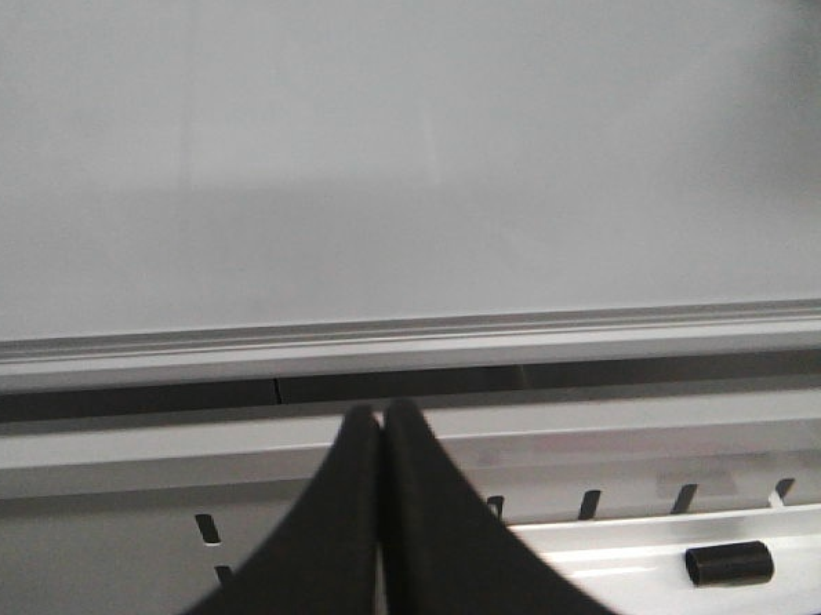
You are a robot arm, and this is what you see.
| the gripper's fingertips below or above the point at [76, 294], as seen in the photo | below |
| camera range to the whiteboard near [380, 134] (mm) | 238 |
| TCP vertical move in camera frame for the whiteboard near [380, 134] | up |
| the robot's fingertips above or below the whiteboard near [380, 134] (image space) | below |
